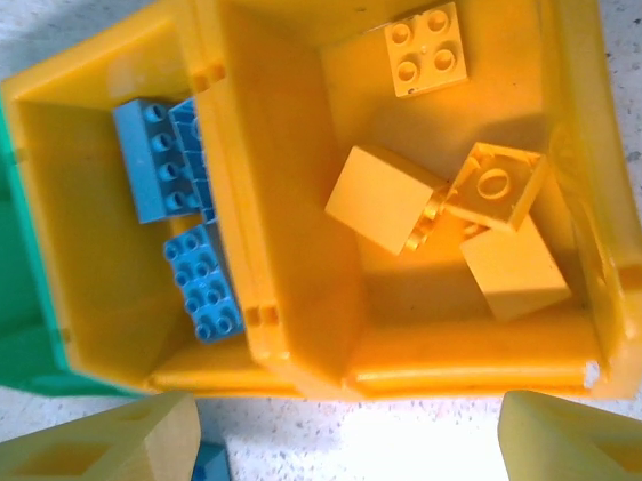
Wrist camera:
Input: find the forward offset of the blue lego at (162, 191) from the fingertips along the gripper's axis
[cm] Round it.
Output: Approx. 16 centimetres
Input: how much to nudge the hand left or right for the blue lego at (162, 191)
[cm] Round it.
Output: Left 10 centimetres
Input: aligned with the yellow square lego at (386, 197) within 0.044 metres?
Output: Yes
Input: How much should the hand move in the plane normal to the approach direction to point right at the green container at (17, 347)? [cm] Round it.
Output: Left 22 centimetres; down 12 centimetres
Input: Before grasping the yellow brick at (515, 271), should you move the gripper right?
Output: Yes
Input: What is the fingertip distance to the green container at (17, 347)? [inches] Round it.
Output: Approx. 12 inches
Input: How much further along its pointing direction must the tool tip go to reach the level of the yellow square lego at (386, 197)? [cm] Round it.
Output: Approx. 11 centimetres
